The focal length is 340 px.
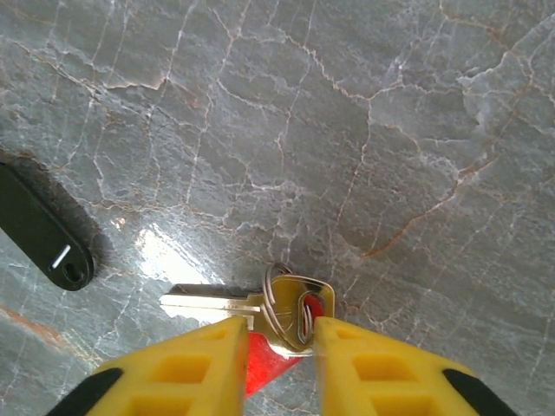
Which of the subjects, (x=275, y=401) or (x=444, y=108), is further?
(x=275, y=401)

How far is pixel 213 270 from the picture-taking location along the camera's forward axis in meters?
0.104

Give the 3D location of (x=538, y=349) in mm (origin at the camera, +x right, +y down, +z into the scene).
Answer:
(73, 41, 95)

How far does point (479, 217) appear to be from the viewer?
9.1 cm

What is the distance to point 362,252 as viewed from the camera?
0.097m

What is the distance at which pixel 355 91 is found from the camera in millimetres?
90

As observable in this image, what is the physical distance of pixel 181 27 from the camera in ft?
0.306

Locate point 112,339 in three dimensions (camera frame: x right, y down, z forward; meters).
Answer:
(-0.057, 0.045, 0.113)

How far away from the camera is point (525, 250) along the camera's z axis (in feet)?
0.297

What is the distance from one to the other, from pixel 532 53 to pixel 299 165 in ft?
0.209

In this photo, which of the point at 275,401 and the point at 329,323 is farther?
the point at 275,401

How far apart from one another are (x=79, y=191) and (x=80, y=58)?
40 millimetres

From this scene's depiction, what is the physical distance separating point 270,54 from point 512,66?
6.1 cm

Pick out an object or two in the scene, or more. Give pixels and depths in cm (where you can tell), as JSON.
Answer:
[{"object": "small split ring", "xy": [276, 290]}, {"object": "brass key", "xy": [207, 301], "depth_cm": 10.4}, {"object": "black oval tag", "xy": [39, 230], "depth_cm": 10.6}, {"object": "red tag", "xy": [264, 364], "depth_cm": 10.2}]

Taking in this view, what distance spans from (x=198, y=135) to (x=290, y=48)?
1.38 inches

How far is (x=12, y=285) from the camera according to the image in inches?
4.54

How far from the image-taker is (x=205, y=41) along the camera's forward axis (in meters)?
0.093

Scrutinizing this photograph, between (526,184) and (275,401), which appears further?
(275,401)
